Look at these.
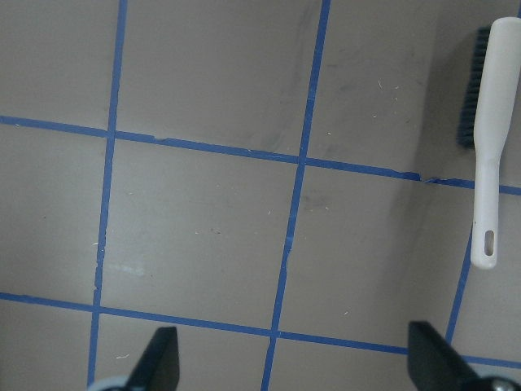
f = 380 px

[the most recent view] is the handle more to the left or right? right
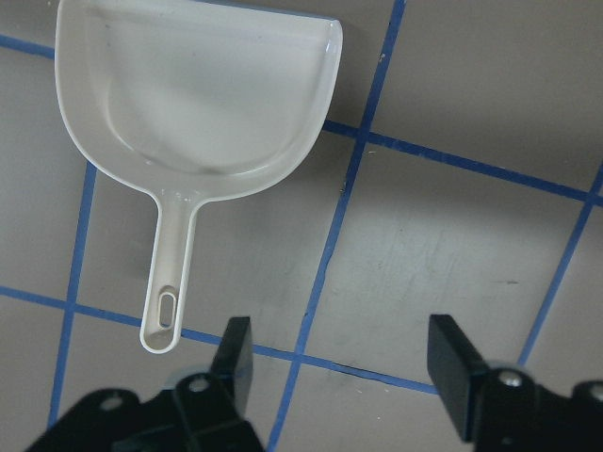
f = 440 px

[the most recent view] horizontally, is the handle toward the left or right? left
